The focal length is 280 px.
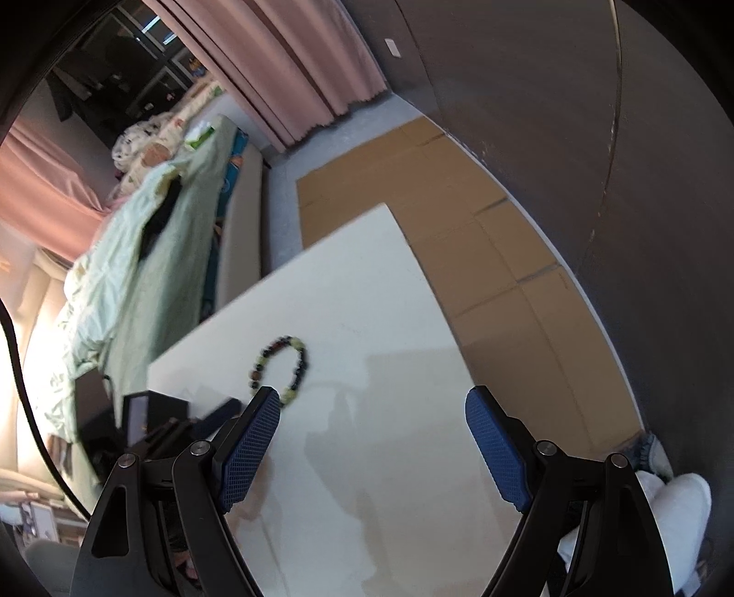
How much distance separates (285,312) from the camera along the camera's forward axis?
0.258 metres

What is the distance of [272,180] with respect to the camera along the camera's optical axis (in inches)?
52.36

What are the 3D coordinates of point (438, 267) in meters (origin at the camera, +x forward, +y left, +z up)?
(0.722, -0.177, 0.130)

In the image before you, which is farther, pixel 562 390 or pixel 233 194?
pixel 233 194

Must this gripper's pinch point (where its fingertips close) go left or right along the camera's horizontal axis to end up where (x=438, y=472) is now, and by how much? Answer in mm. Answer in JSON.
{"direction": "right", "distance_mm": 40}

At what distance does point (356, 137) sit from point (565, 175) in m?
1.066

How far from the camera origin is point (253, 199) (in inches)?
40.13

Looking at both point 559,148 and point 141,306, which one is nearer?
point 559,148

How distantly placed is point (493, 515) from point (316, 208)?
3.629ft

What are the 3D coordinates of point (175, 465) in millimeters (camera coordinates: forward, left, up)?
(58, 56, -43)

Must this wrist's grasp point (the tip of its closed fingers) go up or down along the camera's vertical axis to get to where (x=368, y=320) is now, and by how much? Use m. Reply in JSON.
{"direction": "up", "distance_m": 0.034}

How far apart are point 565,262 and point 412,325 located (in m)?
0.602

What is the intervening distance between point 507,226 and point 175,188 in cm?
97.0

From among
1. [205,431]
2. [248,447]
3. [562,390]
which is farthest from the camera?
[562,390]

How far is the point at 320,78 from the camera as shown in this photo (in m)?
1.022

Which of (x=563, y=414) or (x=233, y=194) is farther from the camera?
(x=233, y=194)

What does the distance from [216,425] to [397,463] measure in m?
0.162

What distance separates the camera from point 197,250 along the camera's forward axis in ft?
1.984

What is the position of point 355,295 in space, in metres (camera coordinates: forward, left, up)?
(0.228, 0.012, 0.017)

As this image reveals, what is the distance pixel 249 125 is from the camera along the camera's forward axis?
3.832ft

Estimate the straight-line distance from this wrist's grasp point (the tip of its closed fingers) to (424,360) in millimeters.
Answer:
64

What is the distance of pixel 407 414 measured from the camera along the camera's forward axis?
0.175 m

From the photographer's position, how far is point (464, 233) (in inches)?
28.55

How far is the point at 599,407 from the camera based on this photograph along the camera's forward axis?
428 millimetres

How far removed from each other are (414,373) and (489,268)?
1.858ft

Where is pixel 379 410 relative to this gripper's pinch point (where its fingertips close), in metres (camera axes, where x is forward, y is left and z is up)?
(0.055, -0.005, -0.027)

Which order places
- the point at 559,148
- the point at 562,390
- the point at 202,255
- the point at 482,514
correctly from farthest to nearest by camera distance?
the point at 202,255 → the point at 562,390 → the point at 559,148 → the point at 482,514
